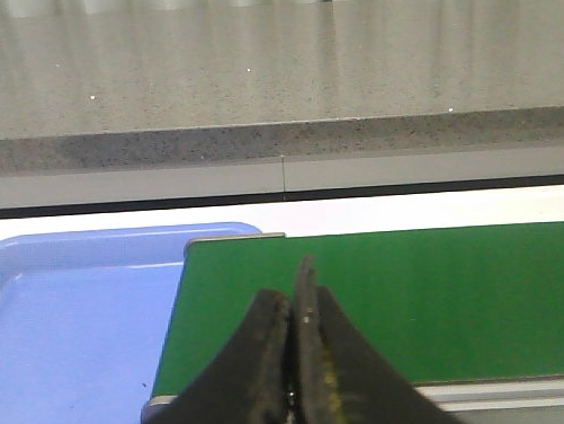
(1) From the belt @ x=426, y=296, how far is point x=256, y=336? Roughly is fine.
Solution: roughly 30 centimetres
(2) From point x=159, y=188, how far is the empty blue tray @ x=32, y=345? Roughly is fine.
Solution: roughly 21 centimetres
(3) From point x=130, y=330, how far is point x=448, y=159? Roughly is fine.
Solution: roughly 36 centimetres
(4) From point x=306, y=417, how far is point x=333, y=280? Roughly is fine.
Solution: roughly 31 centimetres
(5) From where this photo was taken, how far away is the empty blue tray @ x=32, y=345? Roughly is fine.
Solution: Roughly 45 centimetres.
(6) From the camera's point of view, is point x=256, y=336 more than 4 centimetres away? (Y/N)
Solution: Y.
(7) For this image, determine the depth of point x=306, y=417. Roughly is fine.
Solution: I'd say 8 centimetres.
